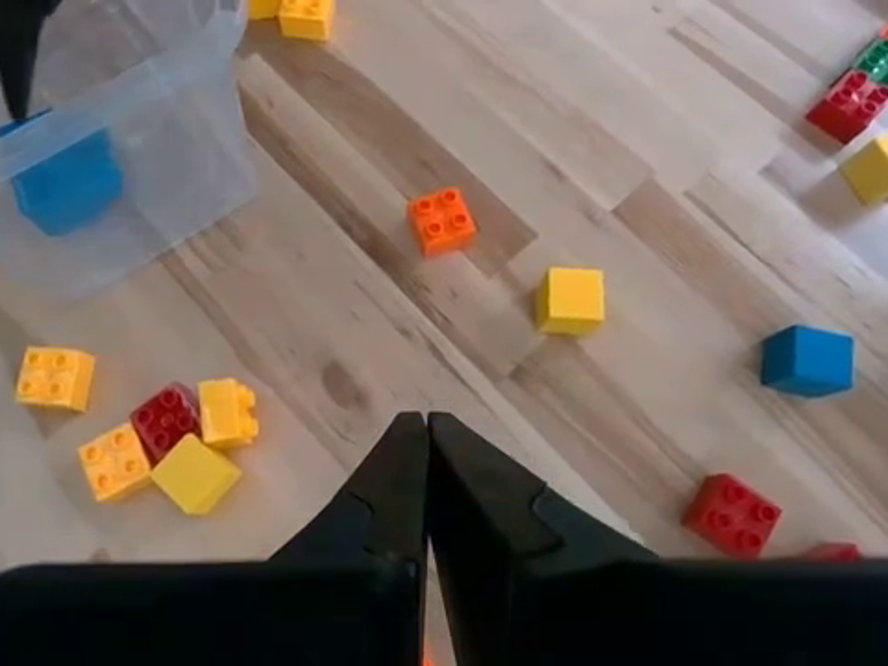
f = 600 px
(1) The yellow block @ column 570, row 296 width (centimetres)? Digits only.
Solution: 3.5
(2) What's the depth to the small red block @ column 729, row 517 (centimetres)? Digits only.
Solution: 29.9
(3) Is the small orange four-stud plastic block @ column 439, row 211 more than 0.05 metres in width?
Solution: Nope
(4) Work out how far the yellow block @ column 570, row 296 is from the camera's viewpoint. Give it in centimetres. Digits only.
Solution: 32.7
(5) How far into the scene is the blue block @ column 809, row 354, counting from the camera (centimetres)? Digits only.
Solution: 31.4
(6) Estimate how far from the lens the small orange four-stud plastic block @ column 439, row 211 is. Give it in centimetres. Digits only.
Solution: 35.8
